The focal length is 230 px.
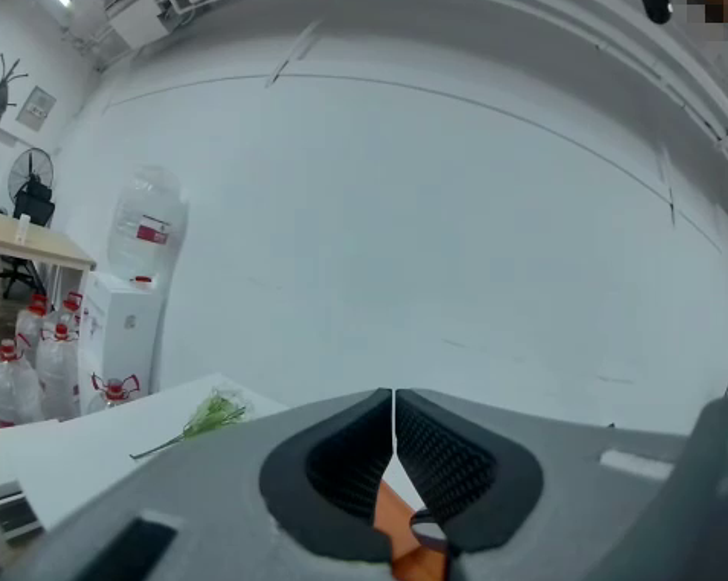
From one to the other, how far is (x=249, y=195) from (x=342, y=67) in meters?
0.87

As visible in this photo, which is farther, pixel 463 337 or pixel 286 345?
pixel 286 345

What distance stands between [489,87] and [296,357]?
1.56 meters

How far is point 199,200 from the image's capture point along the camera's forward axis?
3.248ft

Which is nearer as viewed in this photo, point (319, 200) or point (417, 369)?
point (417, 369)

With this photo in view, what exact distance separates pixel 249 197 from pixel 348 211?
468mm

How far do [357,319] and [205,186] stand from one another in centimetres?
100.2

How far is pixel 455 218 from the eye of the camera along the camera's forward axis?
0.81 metres

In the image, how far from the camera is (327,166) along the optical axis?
2.950ft

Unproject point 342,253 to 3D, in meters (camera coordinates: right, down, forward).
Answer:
(-0.081, -0.137, 0.859)

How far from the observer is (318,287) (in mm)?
862

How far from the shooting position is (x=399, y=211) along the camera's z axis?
0.84 m

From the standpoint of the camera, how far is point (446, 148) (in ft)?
2.73

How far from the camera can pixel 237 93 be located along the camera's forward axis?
3.396ft

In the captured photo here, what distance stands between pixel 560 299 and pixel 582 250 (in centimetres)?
25.2

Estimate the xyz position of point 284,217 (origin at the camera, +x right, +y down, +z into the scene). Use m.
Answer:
(-0.329, -0.296, 0.907)

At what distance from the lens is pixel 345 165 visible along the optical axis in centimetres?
88.8

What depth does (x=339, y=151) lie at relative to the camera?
89.8 centimetres

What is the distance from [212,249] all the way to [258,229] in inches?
9.81

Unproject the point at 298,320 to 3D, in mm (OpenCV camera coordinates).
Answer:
(-248, 115, 864)

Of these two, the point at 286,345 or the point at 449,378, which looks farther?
the point at 286,345
